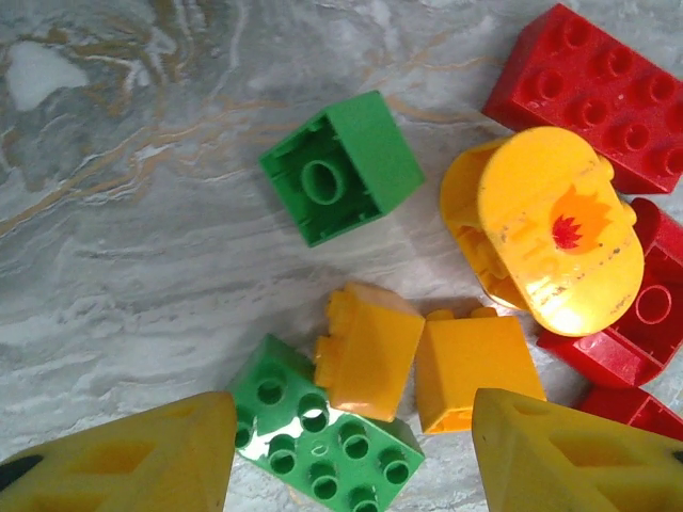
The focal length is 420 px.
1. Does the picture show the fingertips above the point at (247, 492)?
Yes.
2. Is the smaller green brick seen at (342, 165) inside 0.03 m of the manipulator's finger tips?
No.
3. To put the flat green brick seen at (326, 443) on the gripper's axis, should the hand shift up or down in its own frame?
In the gripper's own frame, the vertical direction toward the flat green brick seen at (326, 443) is down.
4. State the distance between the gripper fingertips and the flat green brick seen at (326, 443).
The gap between the jaw tips and the flat green brick seen at (326, 443) is about 1.7 in.
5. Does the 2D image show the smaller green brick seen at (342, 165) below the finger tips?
No.
